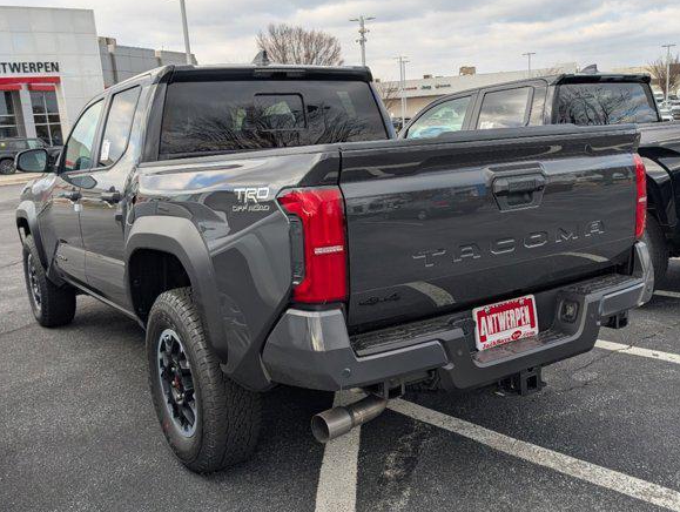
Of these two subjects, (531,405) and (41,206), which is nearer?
(531,405)

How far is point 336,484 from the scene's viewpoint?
9.25 ft

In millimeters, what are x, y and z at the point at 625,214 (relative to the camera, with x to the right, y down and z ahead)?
(1341, -196, 2935)

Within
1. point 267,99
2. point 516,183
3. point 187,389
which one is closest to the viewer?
point 516,183

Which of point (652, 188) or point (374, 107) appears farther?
point (652, 188)

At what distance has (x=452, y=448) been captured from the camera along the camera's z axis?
309 centimetres

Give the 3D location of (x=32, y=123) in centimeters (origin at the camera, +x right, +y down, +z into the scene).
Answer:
(-1716, -737, 3518)

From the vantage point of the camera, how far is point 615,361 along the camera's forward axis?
13.4ft

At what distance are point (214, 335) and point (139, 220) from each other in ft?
2.96

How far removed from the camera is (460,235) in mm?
2387

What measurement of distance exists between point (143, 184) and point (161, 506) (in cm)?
152

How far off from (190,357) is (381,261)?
41.1 inches

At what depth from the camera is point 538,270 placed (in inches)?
106

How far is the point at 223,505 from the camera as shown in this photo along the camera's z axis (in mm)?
2710

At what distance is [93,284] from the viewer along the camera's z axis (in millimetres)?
4132

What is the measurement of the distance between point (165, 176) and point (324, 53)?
42641 millimetres

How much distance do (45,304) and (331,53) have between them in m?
41.4

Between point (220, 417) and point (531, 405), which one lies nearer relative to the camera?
point (220, 417)

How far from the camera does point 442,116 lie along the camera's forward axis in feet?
22.3

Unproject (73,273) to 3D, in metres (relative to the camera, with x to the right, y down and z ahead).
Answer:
(-1.88, 0.12, 4.43)

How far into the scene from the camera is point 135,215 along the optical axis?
3.22 metres

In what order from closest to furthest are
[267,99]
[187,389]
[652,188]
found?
[187,389] → [267,99] → [652,188]

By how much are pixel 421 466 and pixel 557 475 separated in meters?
0.61
